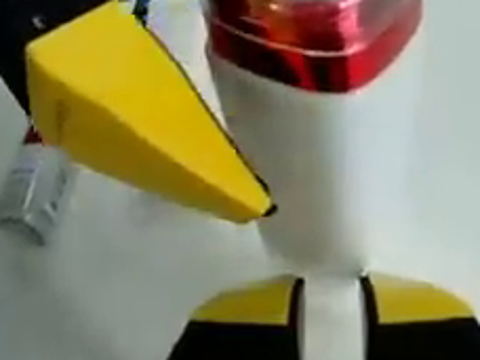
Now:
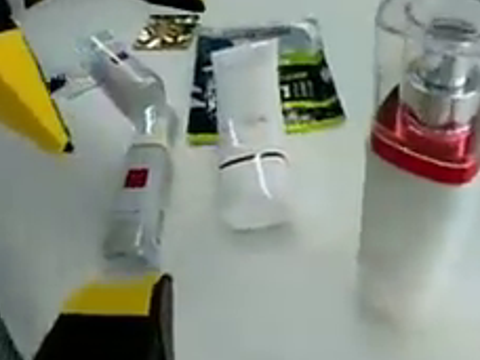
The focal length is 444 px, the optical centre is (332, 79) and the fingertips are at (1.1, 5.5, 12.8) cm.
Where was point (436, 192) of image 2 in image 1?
[319, 108]
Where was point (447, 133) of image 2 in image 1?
out of view
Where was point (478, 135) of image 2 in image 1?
[383, 3]
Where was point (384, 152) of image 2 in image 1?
[232, 52]
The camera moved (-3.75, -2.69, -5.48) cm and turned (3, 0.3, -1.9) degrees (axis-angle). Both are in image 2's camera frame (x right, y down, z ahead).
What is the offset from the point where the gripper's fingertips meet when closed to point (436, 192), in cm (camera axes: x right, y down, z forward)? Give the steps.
Match in image 1: (319, 108)
Lens distortion: small
With the camera's turn undone = (319, 108) rotated by (-3, -0.3, 1.9) degrees = (315, 131)
Parallax in x = 315 - 436 = -121 px
Pixels from centre = 315 - 332 = -17 px
Depth = (focal length · move right - pixels from centre · move ahead) / parallax = (444 · (-3.75) - (-17) · (-5.48)) / (-121) = (-1665 - 93.16) / (-121) = -1758.16 / (-121) = 14.5 cm
Right of the camera ≈ 3.5 cm
Down from the camera ≈ 3.9 cm
From the fingertips = (right, down, depth) - fingertips = (3.5, 3.9, 14.5) - (1.1, 5.5, 12.8) = (2.4, -1.6, 1.7) cm
If I closed now, would that point be between the fingertips? no
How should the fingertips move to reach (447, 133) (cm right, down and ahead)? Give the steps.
Match in image 1: out of view, so can't triangulate
Depth by eye ≈ 13.3 cm
Right of the camera = (x - centre x) · depth / focal length = (447 - 332) · 13.3 / 444 = 3.4 cm
Down from the camera = (y - centre y) · depth / focal length = (133 - 79) · 13.3 / 444 = 1.6 cm
From the fingertips = (right, down, depth) - fingertips = (3.4, 1.6, 13.3) - (1.1, 5.5, 12.8) = (2.3, -3.9, 0.5) cm
If I closed now, would that point be between the fingertips? no
